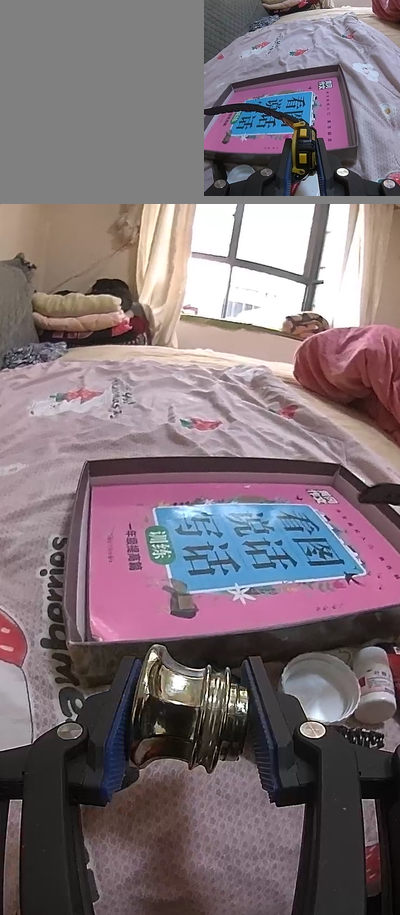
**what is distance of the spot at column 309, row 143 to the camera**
Depth: 100 millimetres.

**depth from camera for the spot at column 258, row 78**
Looks like 388 millimetres.

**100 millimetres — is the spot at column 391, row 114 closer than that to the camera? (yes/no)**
No

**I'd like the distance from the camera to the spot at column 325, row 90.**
I'd estimate 323 millimetres.

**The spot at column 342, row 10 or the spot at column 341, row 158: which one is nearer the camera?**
The spot at column 341, row 158 is the nearer one.

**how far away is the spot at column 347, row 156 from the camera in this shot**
The camera is 177 millimetres from the spot at column 347, row 156.

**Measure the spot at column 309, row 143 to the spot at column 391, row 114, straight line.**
That's roughly 206 millimetres.

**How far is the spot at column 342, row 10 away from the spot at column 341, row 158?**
They're about 1449 millimetres apart.

